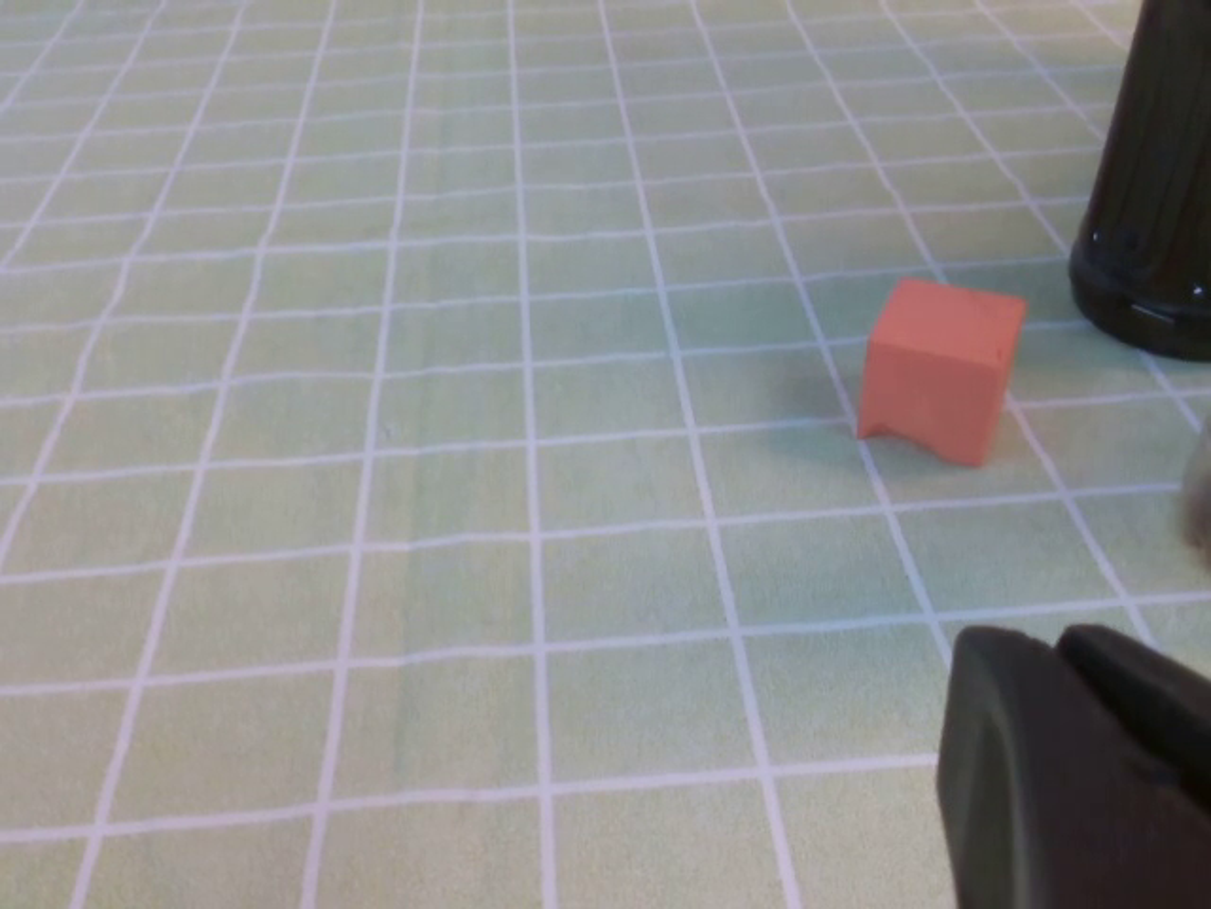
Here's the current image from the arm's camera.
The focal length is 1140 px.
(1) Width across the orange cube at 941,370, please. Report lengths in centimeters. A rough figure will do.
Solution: about 4 centimeters
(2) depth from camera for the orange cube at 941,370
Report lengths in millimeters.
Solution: about 305 millimeters
